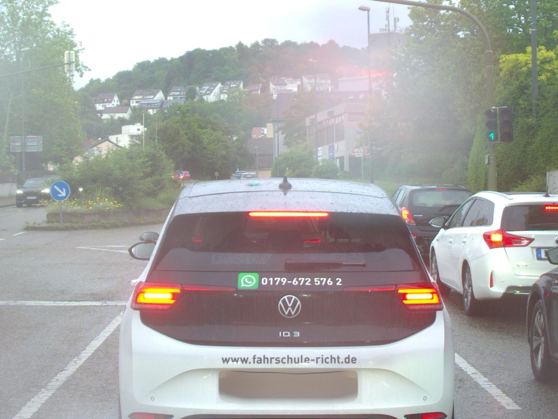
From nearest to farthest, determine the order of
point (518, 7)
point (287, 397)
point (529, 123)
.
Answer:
point (287, 397) → point (529, 123) → point (518, 7)

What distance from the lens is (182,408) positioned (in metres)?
5.77

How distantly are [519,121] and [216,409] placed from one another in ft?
79.4

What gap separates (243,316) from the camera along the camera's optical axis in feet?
19.0

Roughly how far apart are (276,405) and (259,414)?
88 mm

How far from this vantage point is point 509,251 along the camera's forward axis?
13.1 meters

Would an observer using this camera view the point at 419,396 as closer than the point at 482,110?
Yes

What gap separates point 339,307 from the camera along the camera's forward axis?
18.9 ft

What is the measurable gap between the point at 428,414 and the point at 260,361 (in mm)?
856

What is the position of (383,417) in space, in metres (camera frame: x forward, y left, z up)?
(5.78, -0.51, -1.00)

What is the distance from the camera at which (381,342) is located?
19.3 ft

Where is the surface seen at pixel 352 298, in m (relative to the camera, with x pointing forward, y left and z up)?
(5.92, -0.36, -0.44)

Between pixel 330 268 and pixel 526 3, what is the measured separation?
166ft

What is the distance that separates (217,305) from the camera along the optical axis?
19.1 feet

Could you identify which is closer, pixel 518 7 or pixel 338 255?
pixel 338 255

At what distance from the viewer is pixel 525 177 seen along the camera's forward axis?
1270 inches

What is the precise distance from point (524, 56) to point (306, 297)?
148 feet

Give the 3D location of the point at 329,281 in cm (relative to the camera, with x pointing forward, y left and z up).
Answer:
(582, -25, -35)

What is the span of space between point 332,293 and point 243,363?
21.6 inches

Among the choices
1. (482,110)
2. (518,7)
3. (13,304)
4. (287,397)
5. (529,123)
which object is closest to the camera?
(287,397)

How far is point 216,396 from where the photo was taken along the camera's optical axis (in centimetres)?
574

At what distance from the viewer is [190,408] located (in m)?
5.76

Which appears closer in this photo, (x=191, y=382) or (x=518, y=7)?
(x=191, y=382)
